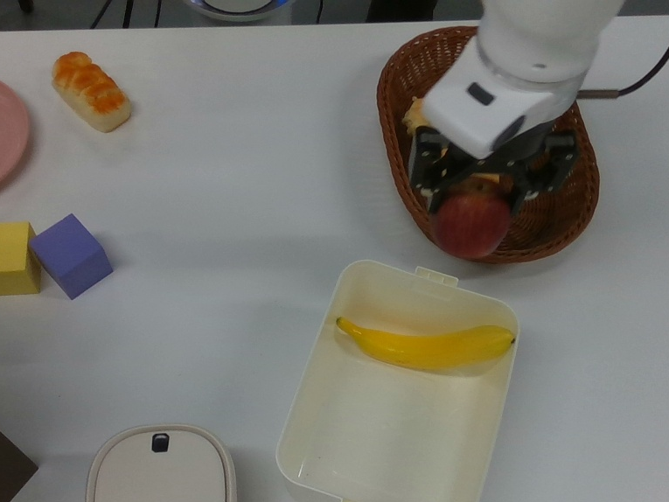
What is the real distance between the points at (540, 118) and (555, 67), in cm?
4.8
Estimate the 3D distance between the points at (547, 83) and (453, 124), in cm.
7.1
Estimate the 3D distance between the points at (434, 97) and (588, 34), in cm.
11.3
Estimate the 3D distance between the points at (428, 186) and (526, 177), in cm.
9.0
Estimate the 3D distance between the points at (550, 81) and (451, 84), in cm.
7.0
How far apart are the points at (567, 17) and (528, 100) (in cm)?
7.1
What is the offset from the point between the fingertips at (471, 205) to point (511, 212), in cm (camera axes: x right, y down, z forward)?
3.7, 0.7, -0.7
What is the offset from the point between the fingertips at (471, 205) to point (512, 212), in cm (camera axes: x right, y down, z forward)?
3.8, 0.8, -1.0
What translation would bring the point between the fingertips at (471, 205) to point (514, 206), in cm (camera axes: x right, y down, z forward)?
3.7, 0.4, -2.0
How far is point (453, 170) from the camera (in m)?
0.71
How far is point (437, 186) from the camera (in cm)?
72.9
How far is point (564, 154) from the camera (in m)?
0.68
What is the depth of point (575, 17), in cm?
50.4
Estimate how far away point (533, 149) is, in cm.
64.5
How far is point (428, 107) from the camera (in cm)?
58.5
